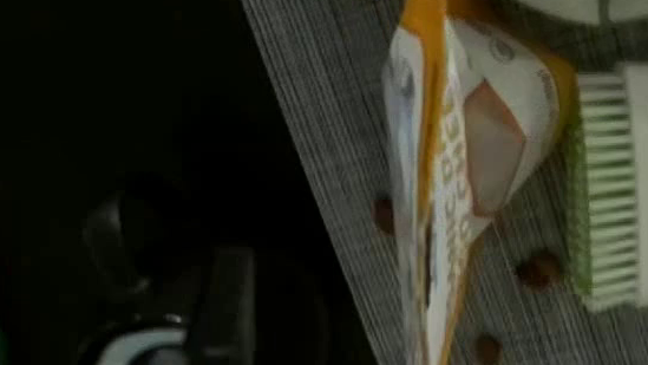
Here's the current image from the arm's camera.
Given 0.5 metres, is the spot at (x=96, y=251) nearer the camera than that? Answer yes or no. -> yes
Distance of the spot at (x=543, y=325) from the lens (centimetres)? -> 41.6
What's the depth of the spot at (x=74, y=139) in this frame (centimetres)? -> 42.7
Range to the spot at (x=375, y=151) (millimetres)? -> 398
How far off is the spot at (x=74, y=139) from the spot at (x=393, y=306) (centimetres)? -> 17.7
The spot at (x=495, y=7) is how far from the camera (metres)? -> 0.355
